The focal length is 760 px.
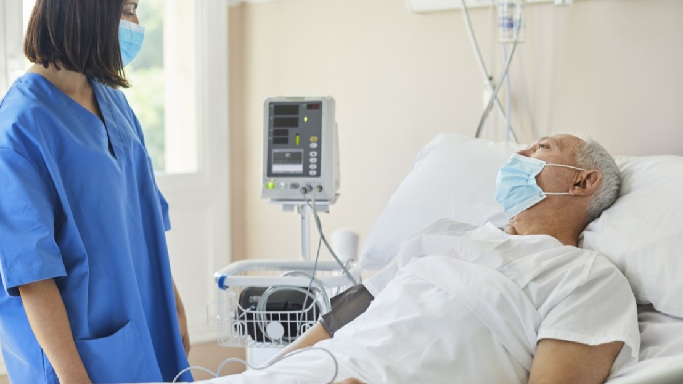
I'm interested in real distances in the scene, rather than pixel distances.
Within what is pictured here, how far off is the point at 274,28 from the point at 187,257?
991 millimetres

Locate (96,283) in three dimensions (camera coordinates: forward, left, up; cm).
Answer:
(165, 53, -20)

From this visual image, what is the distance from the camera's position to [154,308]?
6.18ft

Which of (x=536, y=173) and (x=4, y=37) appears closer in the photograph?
(x=536, y=173)

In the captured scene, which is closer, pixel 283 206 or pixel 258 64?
pixel 283 206

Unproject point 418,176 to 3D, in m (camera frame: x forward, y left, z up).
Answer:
(2.02, -0.21, 0.04)

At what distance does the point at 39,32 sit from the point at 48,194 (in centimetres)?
34

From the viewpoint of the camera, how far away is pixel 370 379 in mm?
1349

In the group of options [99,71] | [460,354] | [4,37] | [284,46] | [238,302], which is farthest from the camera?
[284,46]

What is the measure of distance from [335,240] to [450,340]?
3.17ft

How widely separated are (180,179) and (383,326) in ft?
5.98

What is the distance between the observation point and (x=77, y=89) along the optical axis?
1.73m

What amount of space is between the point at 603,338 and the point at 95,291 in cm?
104

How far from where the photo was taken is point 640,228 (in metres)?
1.53

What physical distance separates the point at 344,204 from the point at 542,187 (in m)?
1.25

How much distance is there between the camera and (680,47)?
6.70 feet

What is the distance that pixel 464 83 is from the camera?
249 centimetres

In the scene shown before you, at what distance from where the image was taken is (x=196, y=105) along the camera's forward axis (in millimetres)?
3125

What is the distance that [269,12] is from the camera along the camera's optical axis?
3.04 metres

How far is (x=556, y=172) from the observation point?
169 centimetres

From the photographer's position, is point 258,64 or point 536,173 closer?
point 536,173

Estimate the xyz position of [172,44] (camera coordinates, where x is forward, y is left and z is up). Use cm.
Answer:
(320, 71, 62)

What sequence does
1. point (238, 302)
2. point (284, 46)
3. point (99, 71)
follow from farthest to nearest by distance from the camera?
point (284, 46)
point (238, 302)
point (99, 71)
